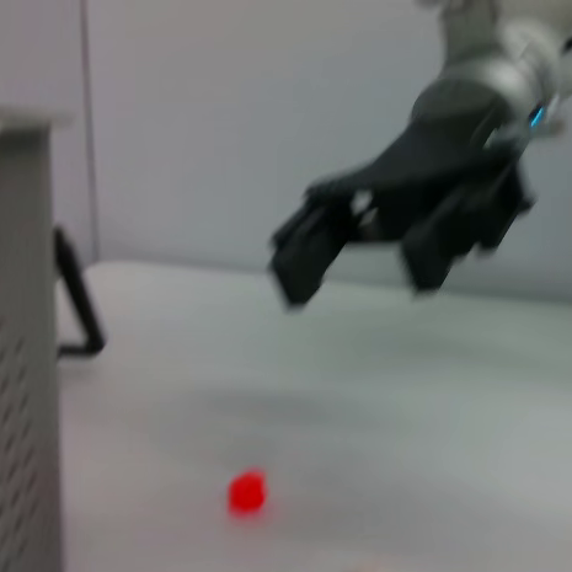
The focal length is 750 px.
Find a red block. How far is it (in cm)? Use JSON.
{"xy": [246, 492], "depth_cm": 37.1}
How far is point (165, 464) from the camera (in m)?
0.418
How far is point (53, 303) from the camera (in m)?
0.261
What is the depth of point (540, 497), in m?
0.406
